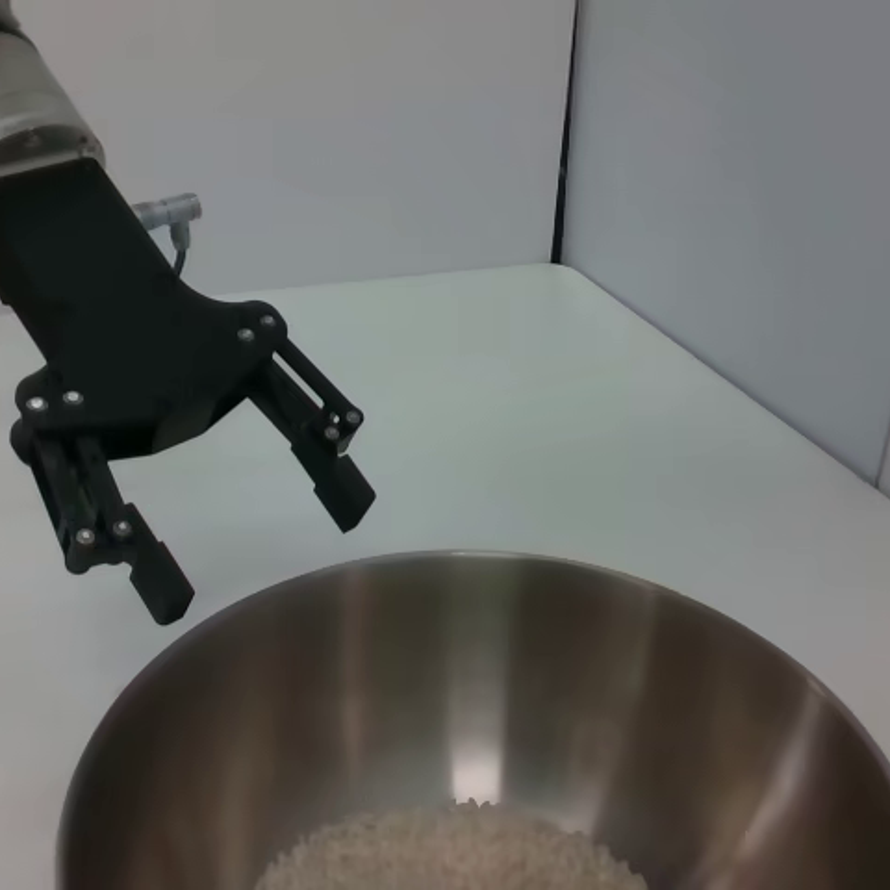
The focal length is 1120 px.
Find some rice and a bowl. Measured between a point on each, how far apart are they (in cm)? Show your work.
Rice: pixel (462, 844), depth ≈ 38.0 cm
Bowl: pixel (583, 696), depth ≈ 39.5 cm
Gap across the image ≈ 6.3 cm
Depth gap = 39.5 − 38.0 = 1.5 cm
Straight-line distance = √(gap across the image² + depth gap²) = √(6.3² + 1.5²) = 6.5 cm
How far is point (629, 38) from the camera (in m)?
0.769
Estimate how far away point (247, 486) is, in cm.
60.8
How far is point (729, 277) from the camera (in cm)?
70.6
